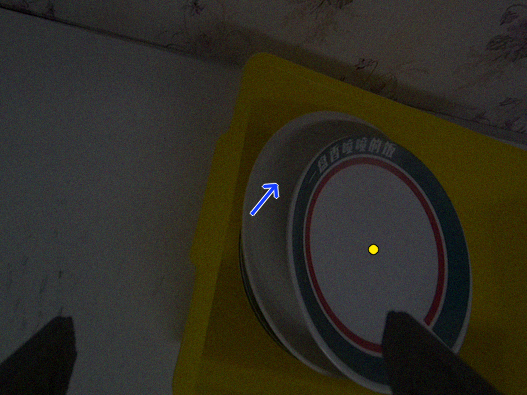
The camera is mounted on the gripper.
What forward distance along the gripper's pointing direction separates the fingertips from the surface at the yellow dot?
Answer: 14 cm
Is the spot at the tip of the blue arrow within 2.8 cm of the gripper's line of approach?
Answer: no
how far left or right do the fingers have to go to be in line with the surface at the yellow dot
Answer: right 12 cm
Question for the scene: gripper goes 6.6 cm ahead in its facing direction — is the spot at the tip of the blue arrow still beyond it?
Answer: yes
